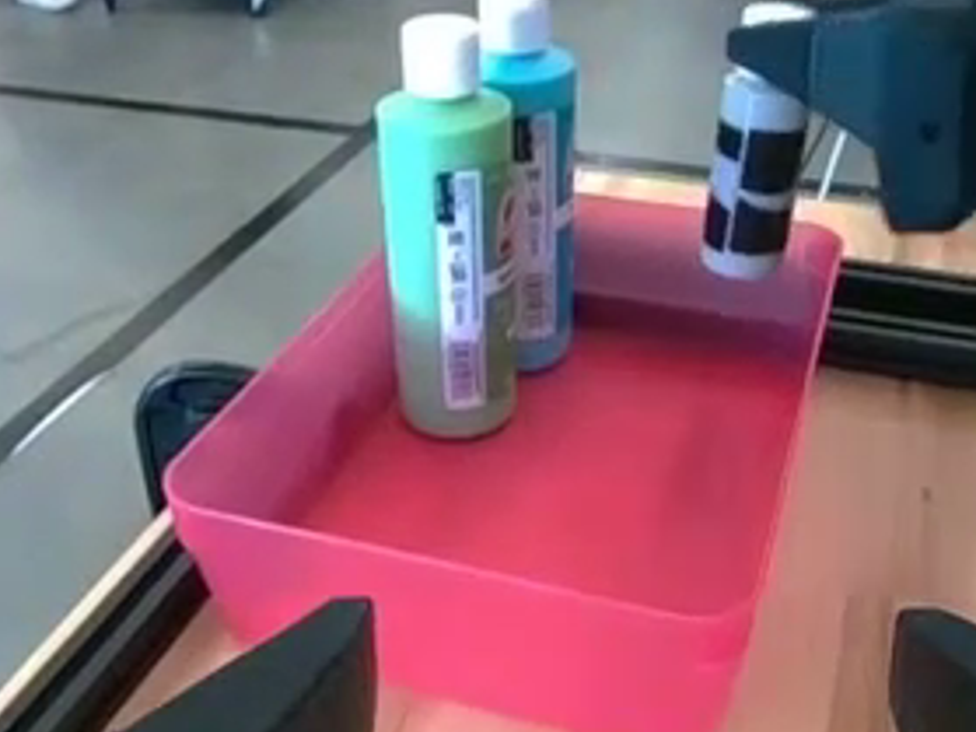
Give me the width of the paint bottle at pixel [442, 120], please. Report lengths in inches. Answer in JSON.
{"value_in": 1.8}
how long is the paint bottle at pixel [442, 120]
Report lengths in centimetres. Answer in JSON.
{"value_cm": 16.1}
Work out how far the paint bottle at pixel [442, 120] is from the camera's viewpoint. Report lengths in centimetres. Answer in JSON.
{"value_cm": 39.8}
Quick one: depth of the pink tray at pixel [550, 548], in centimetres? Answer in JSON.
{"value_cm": 42.2}
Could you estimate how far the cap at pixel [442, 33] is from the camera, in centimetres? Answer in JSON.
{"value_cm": 39.2}
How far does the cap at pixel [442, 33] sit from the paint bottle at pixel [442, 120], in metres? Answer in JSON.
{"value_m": 0.029}
